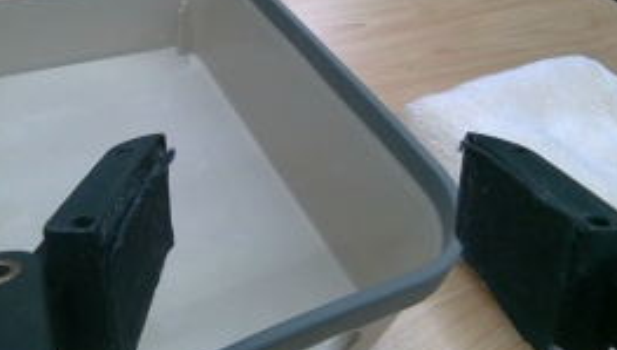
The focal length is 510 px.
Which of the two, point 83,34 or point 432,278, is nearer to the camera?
point 432,278

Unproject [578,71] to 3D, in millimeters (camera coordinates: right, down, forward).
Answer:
(167, -65, 327)

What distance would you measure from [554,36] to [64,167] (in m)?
0.434

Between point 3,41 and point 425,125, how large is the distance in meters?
0.254

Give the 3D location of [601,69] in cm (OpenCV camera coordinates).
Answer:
(18.4, -6.7, 33.2)

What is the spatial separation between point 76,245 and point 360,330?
12.0 centimetres

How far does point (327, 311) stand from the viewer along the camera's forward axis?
0.480 ft

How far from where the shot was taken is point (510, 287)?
0.287 ft

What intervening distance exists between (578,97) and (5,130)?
33.8 cm

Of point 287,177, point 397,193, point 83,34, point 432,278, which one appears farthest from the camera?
point 83,34

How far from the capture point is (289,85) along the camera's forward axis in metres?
0.261

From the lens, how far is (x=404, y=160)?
0.204 metres

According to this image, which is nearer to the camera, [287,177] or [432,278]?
[432,278]

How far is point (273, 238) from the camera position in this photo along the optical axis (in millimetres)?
264

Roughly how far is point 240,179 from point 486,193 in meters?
0.205

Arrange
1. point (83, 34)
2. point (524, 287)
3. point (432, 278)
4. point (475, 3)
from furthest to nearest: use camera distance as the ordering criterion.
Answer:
point (475, 3), point (83, 34), point (432, 278), point (524, 287)

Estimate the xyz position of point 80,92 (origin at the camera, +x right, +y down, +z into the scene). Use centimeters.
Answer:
(-14.4, -5.2, 30.8)

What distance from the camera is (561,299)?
0.250ft

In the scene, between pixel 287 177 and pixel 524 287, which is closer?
pixel 524 287

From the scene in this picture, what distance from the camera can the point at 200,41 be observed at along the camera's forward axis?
0.342m

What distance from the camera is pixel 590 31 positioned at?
0.496 meters

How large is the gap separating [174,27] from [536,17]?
1.148ft

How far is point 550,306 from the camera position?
3.09 inches
